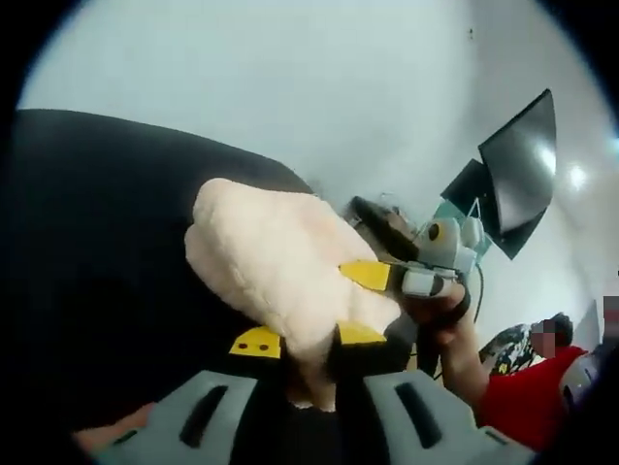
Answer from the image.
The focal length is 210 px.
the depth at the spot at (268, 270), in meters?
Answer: About 0.114 meters.
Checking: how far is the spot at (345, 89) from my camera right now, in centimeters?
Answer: About 61.5 centimeters.
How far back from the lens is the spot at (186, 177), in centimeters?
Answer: About 29.2 centimeters.
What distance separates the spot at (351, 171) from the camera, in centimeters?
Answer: About 103.8 centimeters.
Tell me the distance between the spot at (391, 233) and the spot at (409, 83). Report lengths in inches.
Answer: About 32.9 inches.
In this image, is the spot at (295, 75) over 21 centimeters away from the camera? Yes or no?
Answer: Yes.
